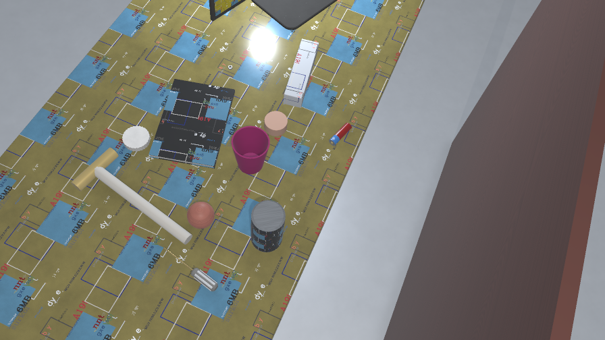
How far from the camera would you say the book @ (x=192, y=123) is? Answer: 4.1 feet
please estimate depth for the can @ (x=267, y=225) Answer: 3.4 feet
What's the distance between the book @ (x=192, y=123) and the point at (x=286, y=117)? Answer: 0.7 feet
How much distance separates the camera from the cap @ (x=136, y=138)? Answer: 4.0 feet
Which of the two, the point at (x=300, y=46) or the point at (x=572, y=246), is further from the camera? Answer: the point at (x=300, y=46)
Camera-to-cup @ (x=250, y=147) range? Answer: 4.0 feet
What is the distance between the camera and the point at (x=286, y=117)? Answer: 4.2 feet
